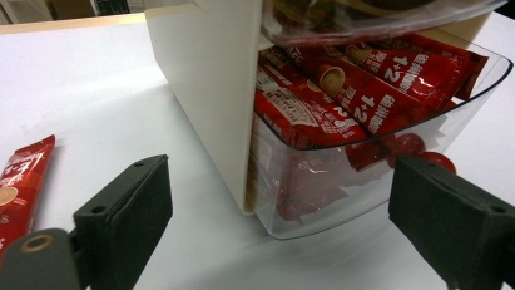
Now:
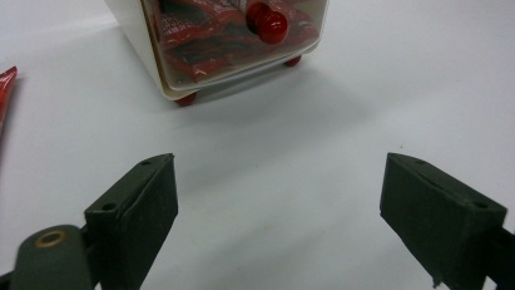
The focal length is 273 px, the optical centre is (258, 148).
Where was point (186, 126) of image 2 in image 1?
[253, 240]
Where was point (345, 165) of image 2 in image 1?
out of view
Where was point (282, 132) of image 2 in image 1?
[374, 259]
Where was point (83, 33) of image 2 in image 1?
[127, 91]
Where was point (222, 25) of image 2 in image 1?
[322, 135]
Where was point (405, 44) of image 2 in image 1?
[492, 130]
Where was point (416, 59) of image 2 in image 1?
[512, 153]
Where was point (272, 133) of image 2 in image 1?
[362, 260]
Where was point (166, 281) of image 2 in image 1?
out of view
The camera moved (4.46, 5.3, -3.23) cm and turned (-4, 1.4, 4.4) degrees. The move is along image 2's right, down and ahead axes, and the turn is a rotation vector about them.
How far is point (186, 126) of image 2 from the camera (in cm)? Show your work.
In image 1: (253, 240)
Lens distortion: small
Corrected for the turn = (253, 240) rotated by (4, -1.4, -4.4) degrees = (253, 220)
Disparity in y = 220 - 126 = 94 px
Pixels from centre = 220 - 148 = 72 px
Depth = (focal length * move down - pixels from centre * move ahead) / disparity = (273 * 5.3 - 72 * (-3.23)) / 94 = (1446.9 - (-232.56)) / 94 = 1679.46 / 94 = 17.9 cm
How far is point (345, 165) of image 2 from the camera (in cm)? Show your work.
In image 1: out of view, so can't triangulate
Depth ≈ 16.1 cm
